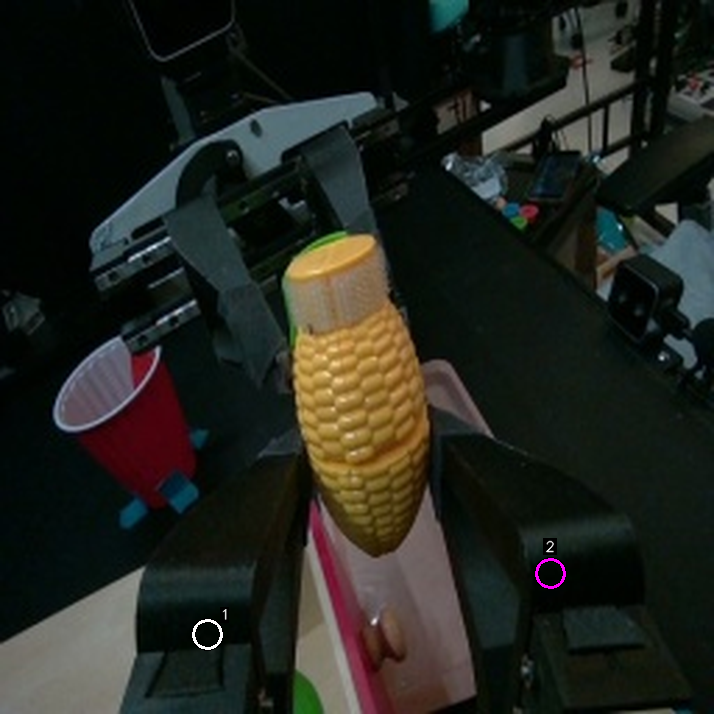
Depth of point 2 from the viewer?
Somewhere near 2.8 inches.

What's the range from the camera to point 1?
Close to 2.7 inches.

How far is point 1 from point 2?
I get 2.2 inches.

